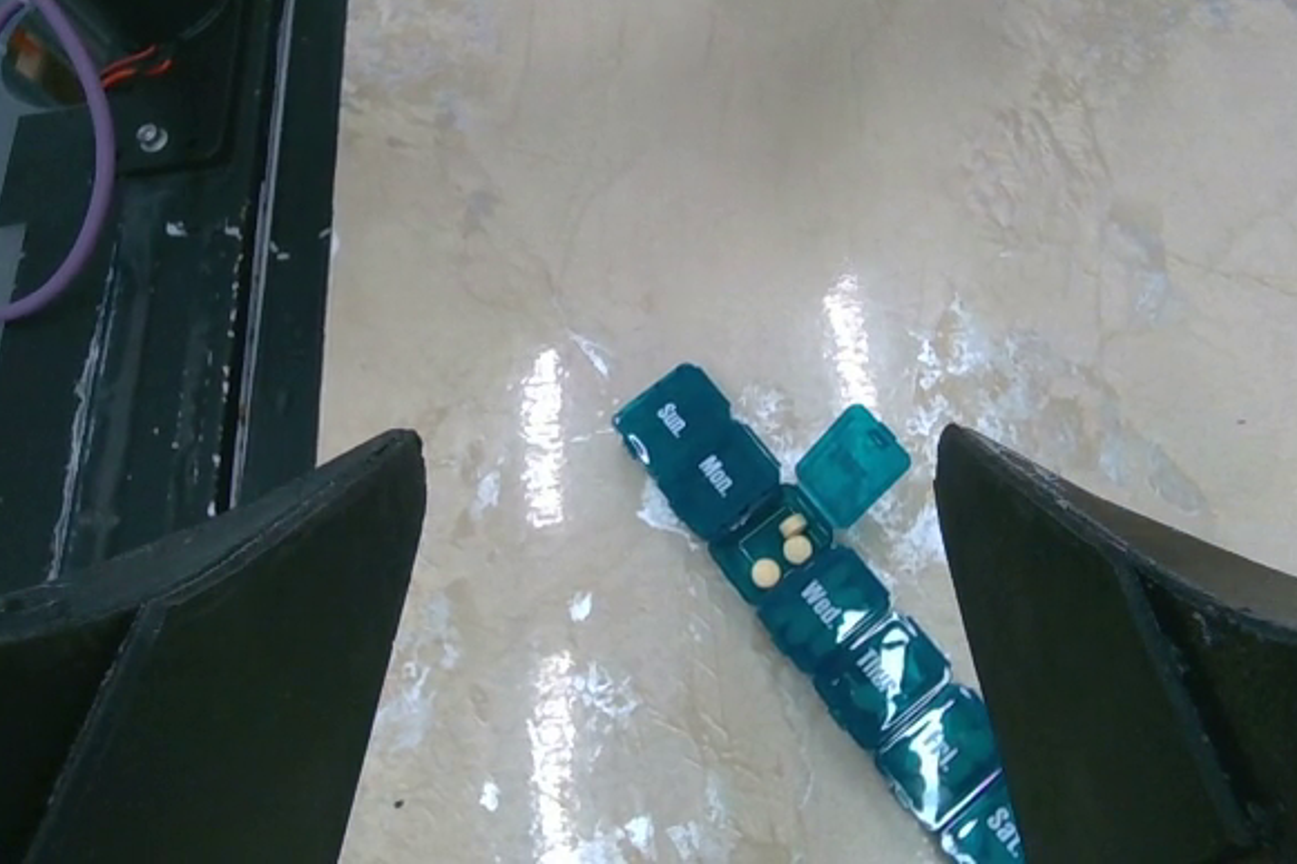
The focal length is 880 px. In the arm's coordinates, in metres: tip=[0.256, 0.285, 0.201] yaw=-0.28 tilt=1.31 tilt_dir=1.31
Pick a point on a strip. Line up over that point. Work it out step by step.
Strip: pixel (847, 619)
Spot straight below the gripper: (734, 608)
Error right in the image ~ 0.039 m
Error up in the image ~ -0.009 m
Image right, in the arm's axes = (cos(yaw), sin(yaw)) = (cos(-0.28), sin(-0.28)) = (0.961, -0.276)
Image up, in the arm's axes = (-sin(yaw), cos(yaw)) = (0.276, 0.961)
Move = error right * image right + error up * image up = 0.039 * (0.961, -0.276) + (-0.009) * (0.276, 0.961) = (0.035, -0.019) m
Target = tip + move = (0.256, 0.285) + (0.035, -0.019) = (0.291, 0.266) m
Length of the move = sqrt(0.035**2 + (-0.019)**2) = 0.040 m
Lined up before the move (within 0.02 m)? 0.040 >= 0.02, so no
